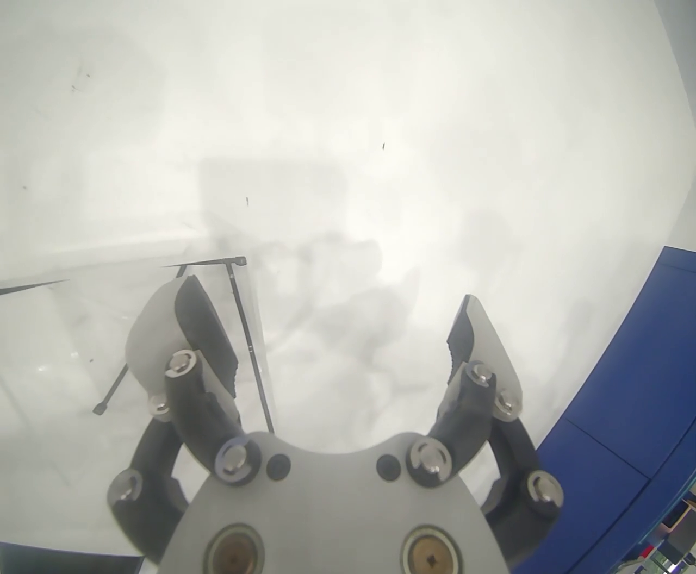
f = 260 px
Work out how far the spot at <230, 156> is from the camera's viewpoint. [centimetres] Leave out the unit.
11.9
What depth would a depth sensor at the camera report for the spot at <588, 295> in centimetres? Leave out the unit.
26.1
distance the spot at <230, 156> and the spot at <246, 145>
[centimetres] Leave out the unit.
0.9
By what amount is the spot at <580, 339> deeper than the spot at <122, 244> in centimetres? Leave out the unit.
17.2
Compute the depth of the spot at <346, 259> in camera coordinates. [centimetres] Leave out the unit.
15.4
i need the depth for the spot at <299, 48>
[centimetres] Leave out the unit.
11.3
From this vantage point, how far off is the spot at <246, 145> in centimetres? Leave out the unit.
11.9
